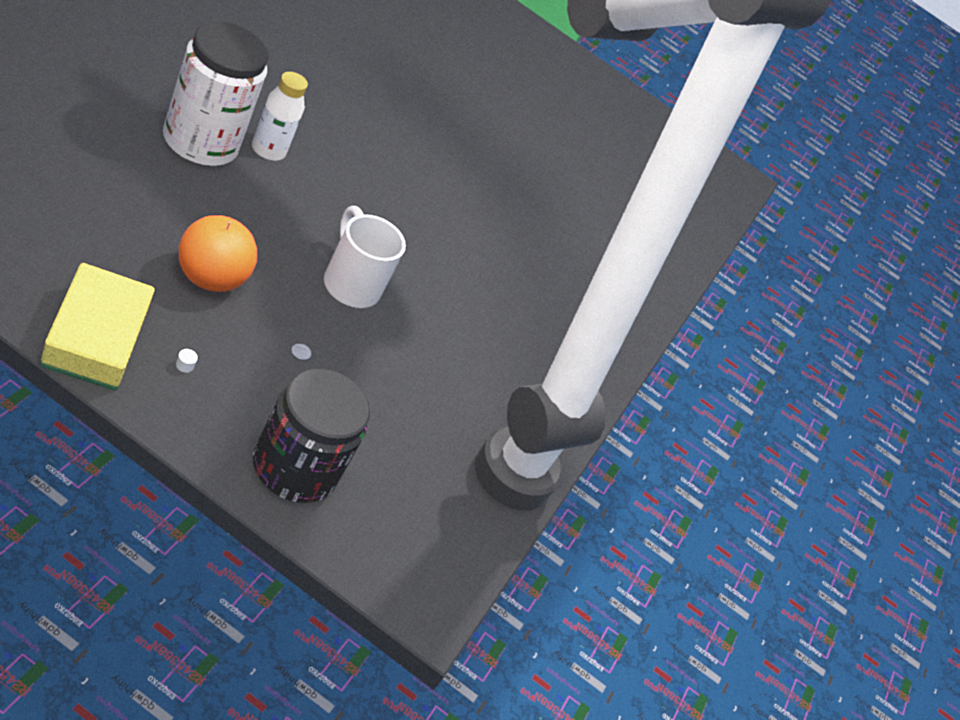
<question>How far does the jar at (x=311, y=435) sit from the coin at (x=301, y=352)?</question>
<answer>0.21 m.</answer>
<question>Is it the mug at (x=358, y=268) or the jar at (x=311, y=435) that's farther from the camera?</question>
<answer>The mug.</answer>
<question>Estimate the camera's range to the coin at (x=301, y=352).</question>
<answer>1.31 m.</answer>
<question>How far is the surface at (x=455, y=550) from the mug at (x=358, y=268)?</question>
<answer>0.33 m.</answer>
